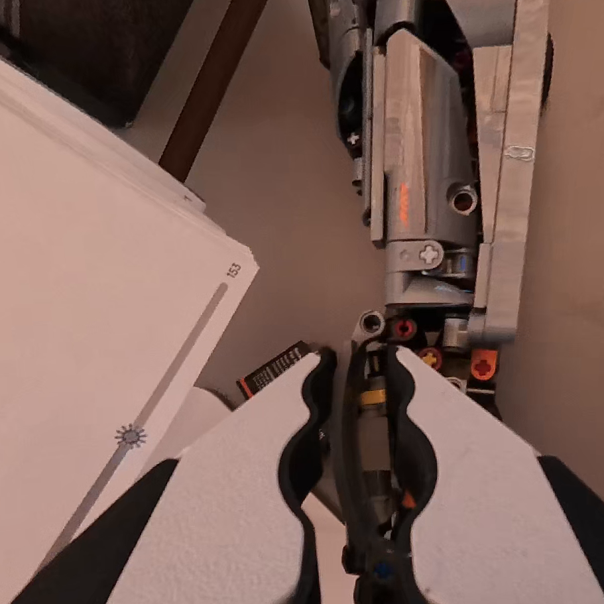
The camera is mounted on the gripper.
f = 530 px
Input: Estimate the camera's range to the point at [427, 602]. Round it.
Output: 6 cm or so.
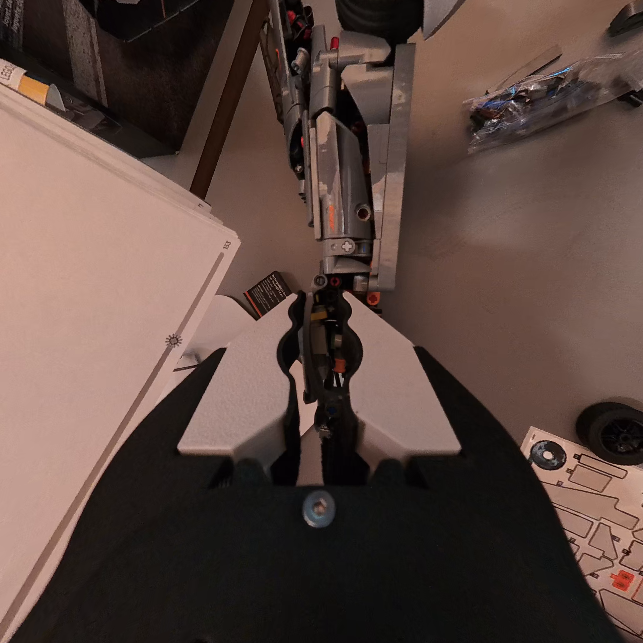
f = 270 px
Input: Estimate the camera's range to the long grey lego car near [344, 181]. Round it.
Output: 12 cm or so.
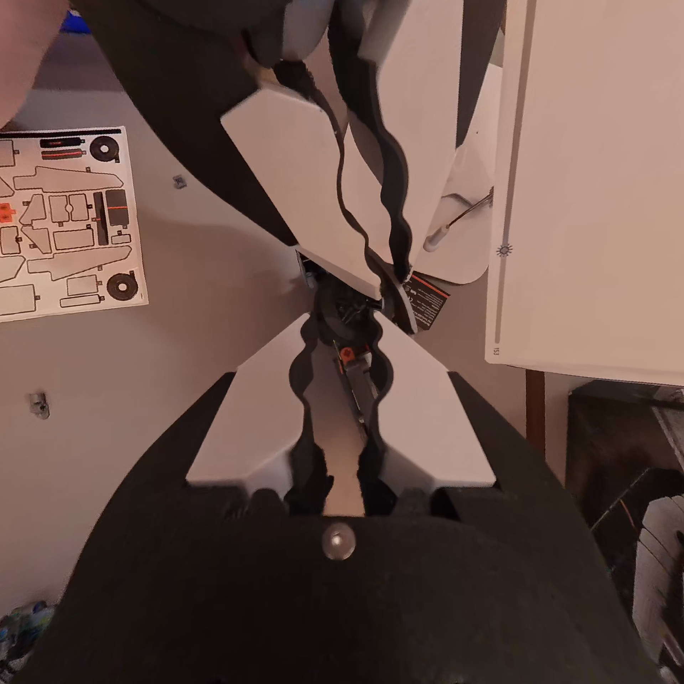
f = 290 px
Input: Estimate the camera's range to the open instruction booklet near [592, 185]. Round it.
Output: 11 cm or so.
